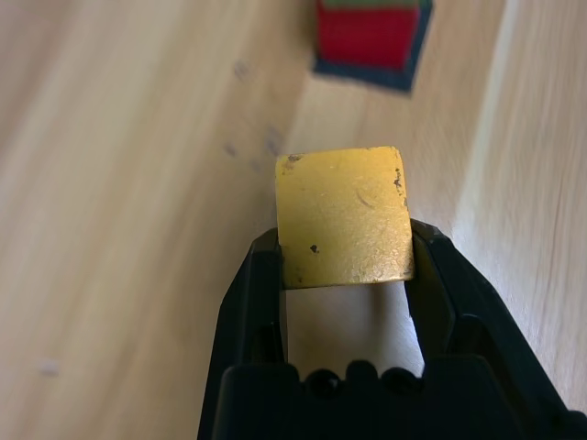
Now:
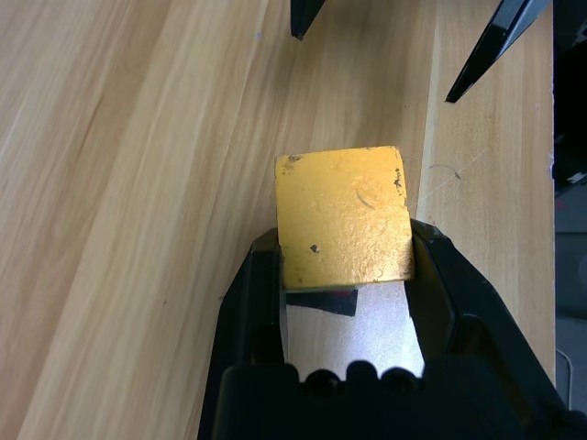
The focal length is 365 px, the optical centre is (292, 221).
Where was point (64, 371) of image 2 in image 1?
[62, 145]
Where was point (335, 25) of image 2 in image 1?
out of view
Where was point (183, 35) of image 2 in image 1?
out of view
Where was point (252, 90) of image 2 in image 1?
out of view
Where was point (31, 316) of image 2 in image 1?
[31, 84]
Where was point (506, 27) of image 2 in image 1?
out of view
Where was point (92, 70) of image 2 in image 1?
out of view
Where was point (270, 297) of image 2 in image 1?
on the gripper
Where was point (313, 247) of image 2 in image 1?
moved
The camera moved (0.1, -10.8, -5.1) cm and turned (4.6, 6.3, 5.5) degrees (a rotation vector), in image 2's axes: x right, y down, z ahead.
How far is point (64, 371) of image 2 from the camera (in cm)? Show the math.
In image 1: (62, 145)
Lens distortion: small
With the camera's turn undone = (62, 145) rotated by (-4.6, -6.3, -5.5) degrees = (-1, 196)
Shift in y = 196 - 371 = -175 px
Pixels from centre = 196 - 221 = -25 px
Depth = (focal length * move down - pixels from centre * move ahead) / shift = (365 * (-10.8) - (-25) * (-5.1)) / (-175) = (-3942 - 127.5) / (-175) = -4069.5 / (-175) = 23.3 cm
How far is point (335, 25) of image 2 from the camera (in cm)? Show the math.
In image 1: out of view, so can't triangulate
Depth by eye ≈ 29.2 cm
